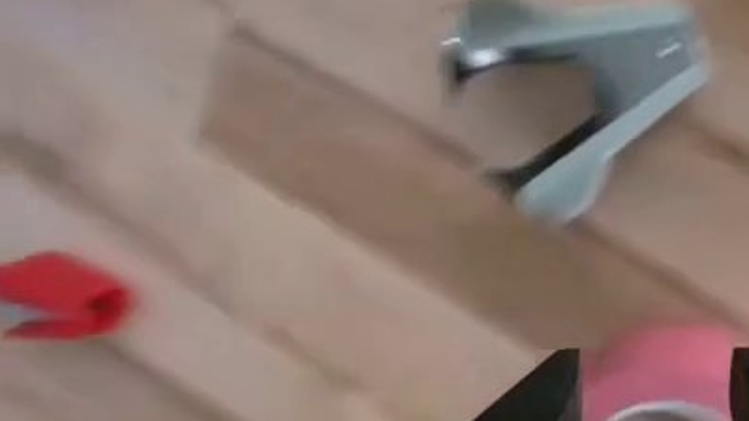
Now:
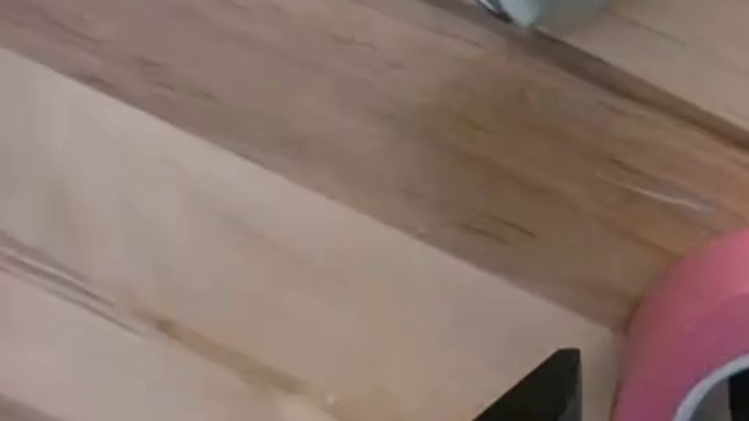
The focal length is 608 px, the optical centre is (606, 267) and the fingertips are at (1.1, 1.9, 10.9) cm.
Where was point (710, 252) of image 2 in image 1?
[628, 337]
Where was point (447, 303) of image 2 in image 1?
[466, 344]
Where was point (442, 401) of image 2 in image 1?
[454, 409]
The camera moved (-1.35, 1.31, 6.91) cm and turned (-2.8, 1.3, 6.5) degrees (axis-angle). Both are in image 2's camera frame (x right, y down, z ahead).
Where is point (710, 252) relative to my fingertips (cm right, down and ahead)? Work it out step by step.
Match in image 1: (628, 337)
Lens distortion: small
Without the rotation = (628, 337) rotated by (2.8, -1.3, -6.5) degrees = (620, 305)
Parallax in x = 620 - 710 = -90 px
Pixels from centre = 620 - 606 = 14 px
Depth = (focal length · move right - pixels from centre · move ahead) / parallax = (608 · (-1.35) - 14 · 6.91) / (-90) = (-820.8 - 96.74) / (-90) = -917.54 / (-90) = 10.2 cm
Right of the camera = (x - centre x) · depth / focal length = (710 - 606) · 10.2 / 608 = 1.7 cm
Down from the camera = (y - centre y) · depth / focal length = (252 - 267) · 10.2 / 608 = -0.3 cm
Offset = (right, down, depth) - fingertips = (1.7, -0.3, 10.2) - (1.1, 1.9, 10.9) = (0.6, -2.2, -0.7) cm
Would closing now pinch that exact spot? no
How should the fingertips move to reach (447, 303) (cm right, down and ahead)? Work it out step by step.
Match in image 1: (466, 344)
Lens distortion: small
Without the rotation = (466, 344) rotated by (2.8, -1.3, -6.5) degrees = (460, 330)
Parallax in y = 330 - 303 = 27 px
Pixels from centre = 330 - 267 = 63 px
Depth = (focal length · move down - pixels from centre · move ahead) / parallax = (608 · 1.31 - 63 · 6.91) / 27 = (796.48 - 435.33) / 27 = 361.15 / 27 = 13.4 cm
Right of the camera = (x - centre x) · depth / focal length = (447 - 606) · 13.4 / 608 = -3.5 cm
Down from the camera = (y - centre y) · depth / focal length = (303 - 267) · 13.4 / 608 = 0.8 cm
Offset = (right, down, depth) - fingertips = (-3.5, 0.8, 13.4) - (1.1, 1.9, 10.9) = (-4.6, -1.1, 2.5) cm
Would closing now pinch that exact spot? no
